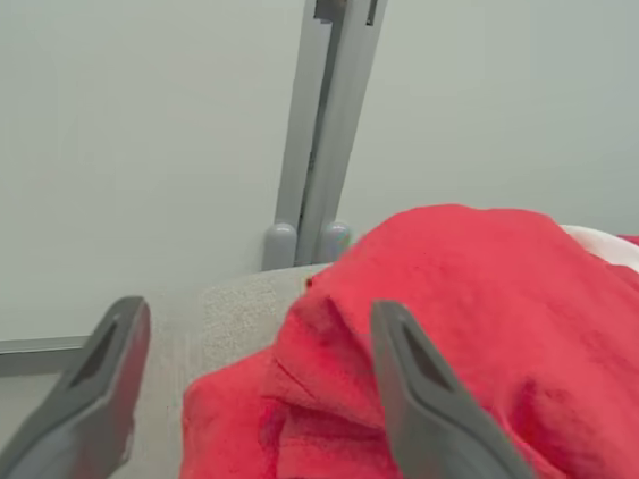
Question: The spot at (328,51) is how far from the camera? Tell me briefly.
Answer: Approximately 0.595 meters.

Question: Which of the spot at (504,394) and the spot at (450,458) is at the greater distance from the camera? Tell me briefly.
Answer: Looks like the spot at (504,394).

Question: what depth is the spot at (224,169) at
Tell me briefly.
Answer: I'd say 0.606 meters.

Question: depth from camera for the spot at (566,401)
Tell me briefly.
Answer: Roughly 0.155 meters.

Question: What is the distance between the spot at (566,401) and the spot at (224,169), measured point to point? Tell me briefly.
Answer: About 0.497 meters.

Question: Work out how far the spot at (457,62) is from the camera's viewpoint. Tell me briefly.
Answer: Somewhere near 0.631 meters.

Question: Range to the spot at (318,22)? Tell me briefly.
Answer: About 0.564 meters from the camera.

